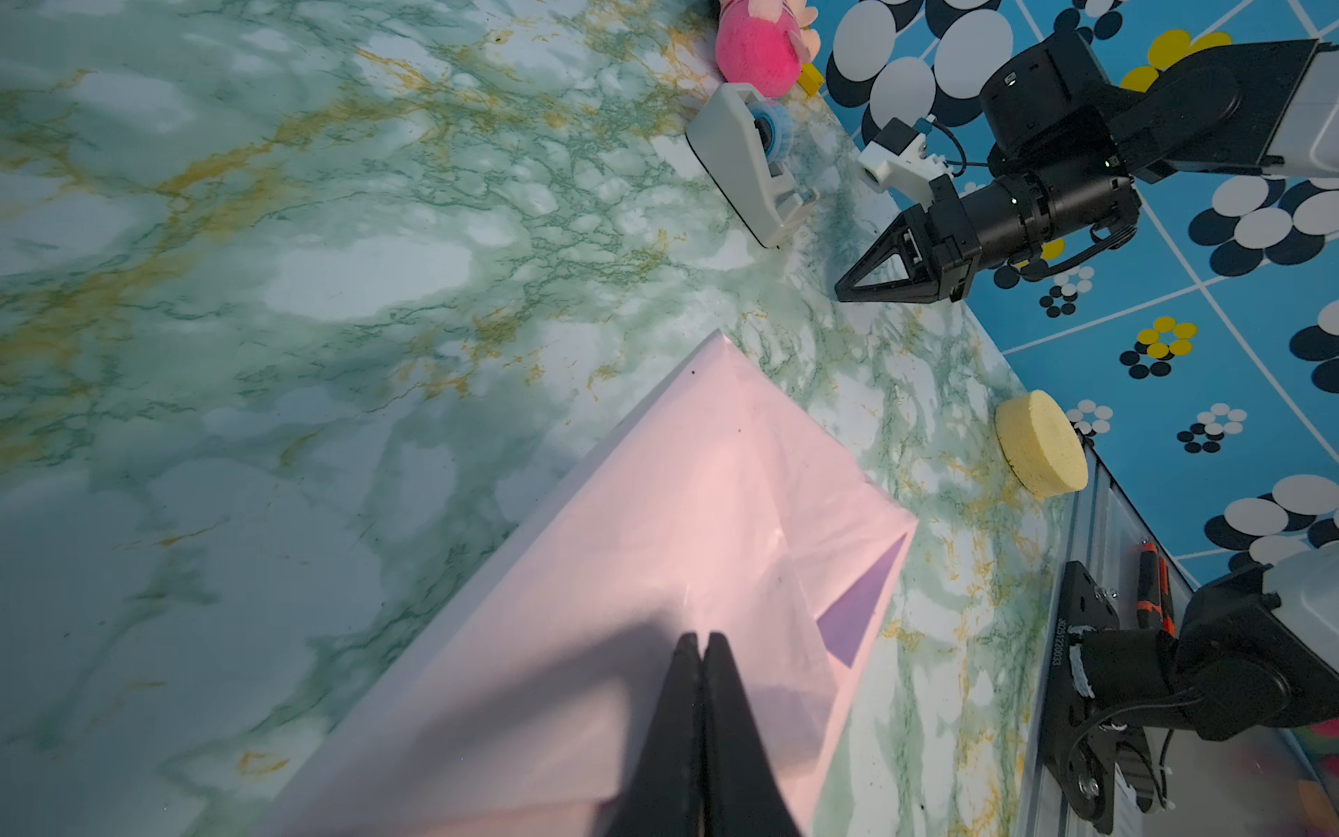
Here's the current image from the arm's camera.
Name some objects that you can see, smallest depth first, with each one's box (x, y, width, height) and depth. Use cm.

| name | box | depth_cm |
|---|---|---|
| pink folded cloth | [256, 333, 660, 504] | 7.7 |
| pink plush toy | [716, 0, 104, 98] | 41.6 |
| yellow round sponge | [996, 391, 93, 108] | 45.6 |

